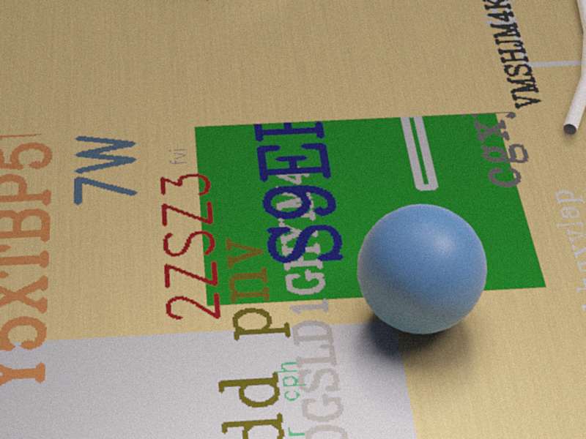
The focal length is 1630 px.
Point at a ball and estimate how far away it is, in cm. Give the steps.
Position in the image: (422, 268)
Edges: (357, 268), (486, 268)
Apparent span = 486 - 357 = 129 px
Actual span ≈ 4.2 cm
Distance = focal length · actual span / apparent span = 1630 · 4.2 / 129 = 53.1 cm
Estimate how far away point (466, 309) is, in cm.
52.8
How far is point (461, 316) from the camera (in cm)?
53.1
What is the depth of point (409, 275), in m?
0.52
